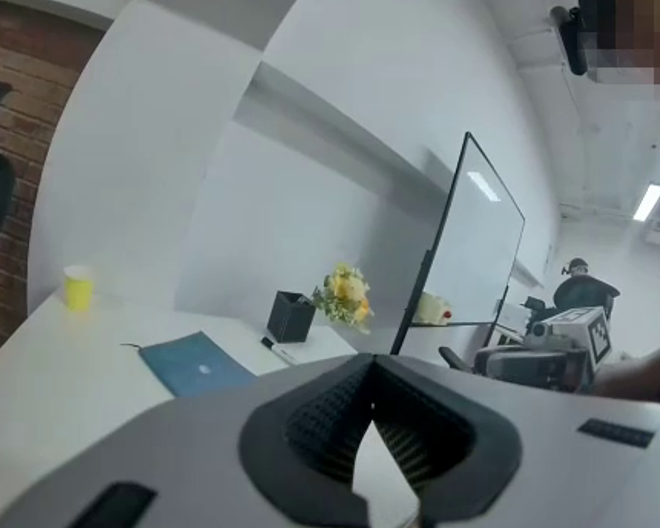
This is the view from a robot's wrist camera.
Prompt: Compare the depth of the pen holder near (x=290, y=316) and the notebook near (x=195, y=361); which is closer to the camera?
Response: notebook

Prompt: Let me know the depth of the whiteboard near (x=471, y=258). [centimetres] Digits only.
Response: 105.0

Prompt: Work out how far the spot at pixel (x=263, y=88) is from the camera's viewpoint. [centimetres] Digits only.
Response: 63.5

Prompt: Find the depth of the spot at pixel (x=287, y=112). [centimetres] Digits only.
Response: 70.7

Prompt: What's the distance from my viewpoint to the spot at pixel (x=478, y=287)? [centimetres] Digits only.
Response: 118.3

